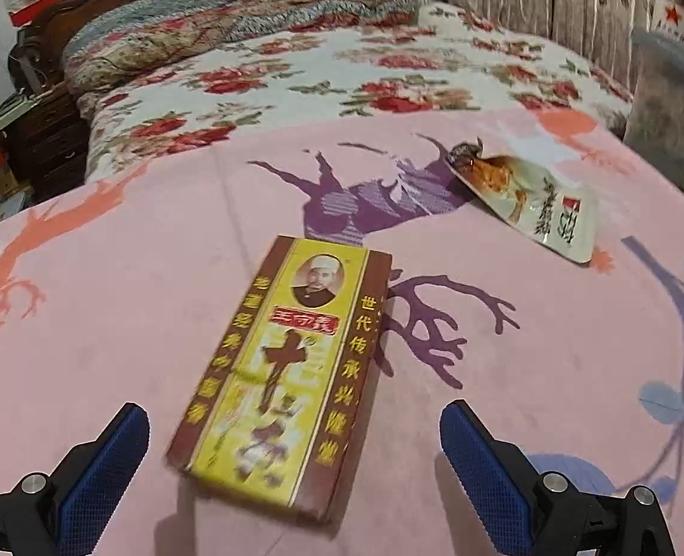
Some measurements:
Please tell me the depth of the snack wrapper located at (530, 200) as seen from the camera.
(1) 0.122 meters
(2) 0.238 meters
2
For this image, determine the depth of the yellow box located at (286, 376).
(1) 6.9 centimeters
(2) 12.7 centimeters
2
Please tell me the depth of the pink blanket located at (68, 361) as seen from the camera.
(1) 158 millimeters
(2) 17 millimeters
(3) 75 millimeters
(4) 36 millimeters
1
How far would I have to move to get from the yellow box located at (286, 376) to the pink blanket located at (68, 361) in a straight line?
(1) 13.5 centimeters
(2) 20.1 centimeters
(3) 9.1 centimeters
1
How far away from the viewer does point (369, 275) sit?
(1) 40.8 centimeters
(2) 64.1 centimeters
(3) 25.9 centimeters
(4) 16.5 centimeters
4
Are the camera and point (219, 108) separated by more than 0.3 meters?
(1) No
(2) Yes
2
